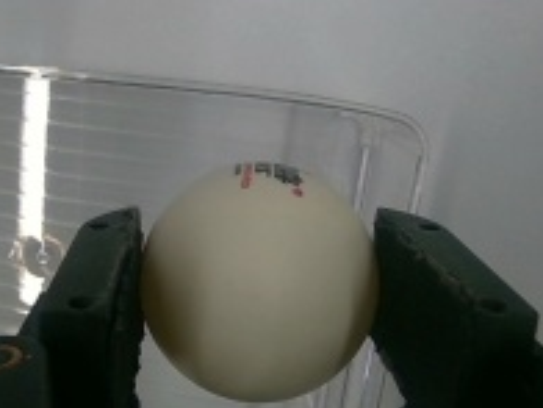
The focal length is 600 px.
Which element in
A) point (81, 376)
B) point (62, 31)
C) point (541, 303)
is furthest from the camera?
point (541, 303)

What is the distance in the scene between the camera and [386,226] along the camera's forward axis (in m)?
0.090

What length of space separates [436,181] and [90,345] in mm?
205

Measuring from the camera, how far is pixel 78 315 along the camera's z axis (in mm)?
66

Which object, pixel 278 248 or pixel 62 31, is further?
pixel 62 31

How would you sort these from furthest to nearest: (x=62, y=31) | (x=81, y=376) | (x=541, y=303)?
(x=541, y=303) > (x=62, y=31) > (x=81, y=376)

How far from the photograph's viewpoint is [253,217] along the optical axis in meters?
0.077

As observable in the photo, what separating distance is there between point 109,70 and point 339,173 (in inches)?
3.99

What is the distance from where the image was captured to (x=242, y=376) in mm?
78

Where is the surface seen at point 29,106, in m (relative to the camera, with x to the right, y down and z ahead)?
(-0.099, -0.040, 0.238)

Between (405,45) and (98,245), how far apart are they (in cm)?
18.3

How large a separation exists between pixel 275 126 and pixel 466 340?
0.180 metres

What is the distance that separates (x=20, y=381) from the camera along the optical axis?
0.193ft

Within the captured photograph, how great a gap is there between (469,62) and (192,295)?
194 mm

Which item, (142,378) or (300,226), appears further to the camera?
(142,378)

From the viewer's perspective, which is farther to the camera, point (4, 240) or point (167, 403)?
point (167, 403)

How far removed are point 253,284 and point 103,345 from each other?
0.065ft

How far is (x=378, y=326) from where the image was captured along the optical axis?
0.090 meters

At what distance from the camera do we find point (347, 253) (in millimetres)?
82

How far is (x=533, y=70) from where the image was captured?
0.788ft

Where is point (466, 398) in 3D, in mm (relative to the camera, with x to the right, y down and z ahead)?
(22, 22, 71)

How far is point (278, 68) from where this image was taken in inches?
9.39

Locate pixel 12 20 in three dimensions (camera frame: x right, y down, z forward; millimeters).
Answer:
(-103, -73, 231)
